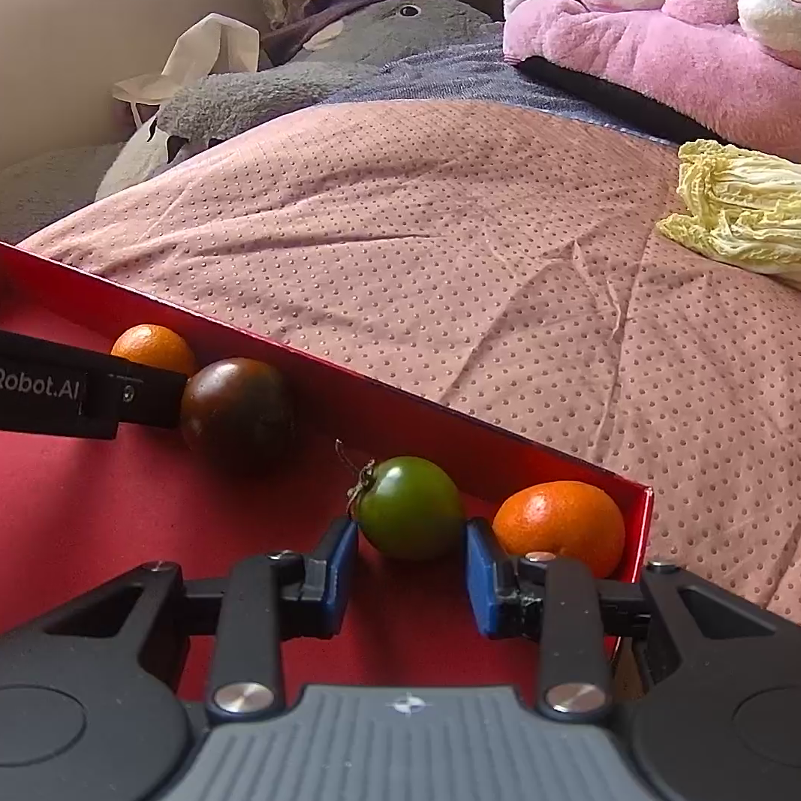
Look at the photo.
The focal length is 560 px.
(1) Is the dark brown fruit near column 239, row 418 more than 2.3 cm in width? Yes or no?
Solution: yes
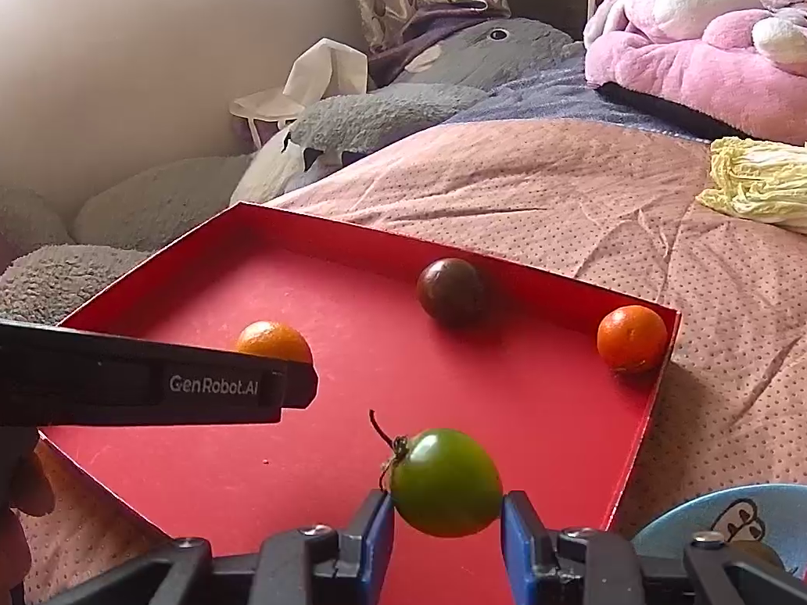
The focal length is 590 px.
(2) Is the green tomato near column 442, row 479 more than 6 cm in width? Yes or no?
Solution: no
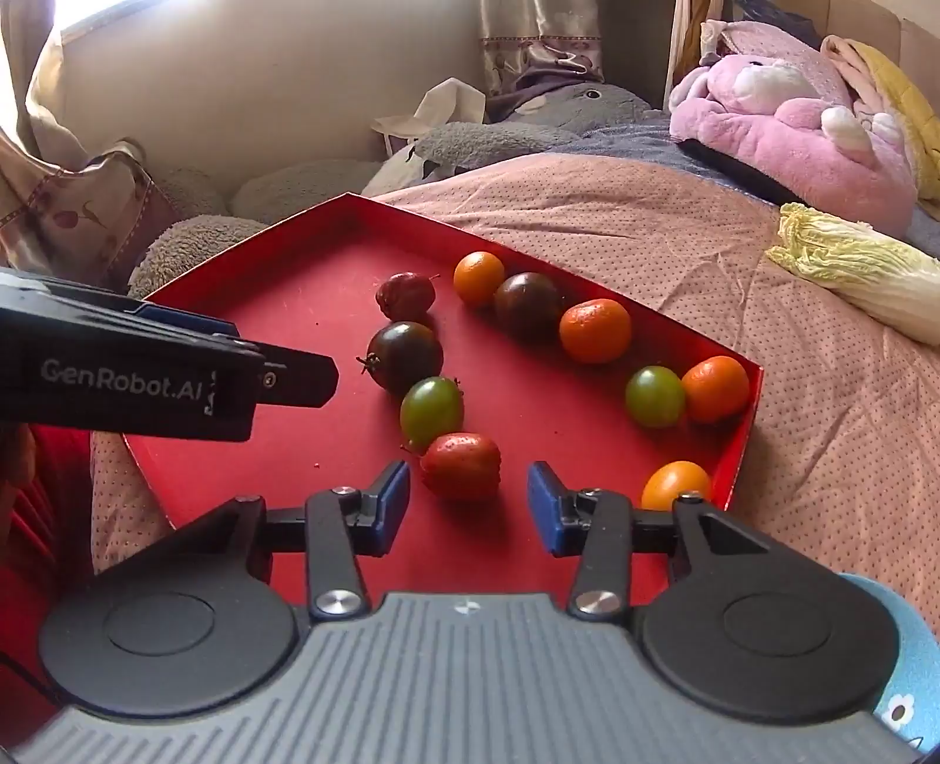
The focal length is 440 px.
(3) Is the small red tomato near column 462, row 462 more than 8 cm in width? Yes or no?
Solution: no
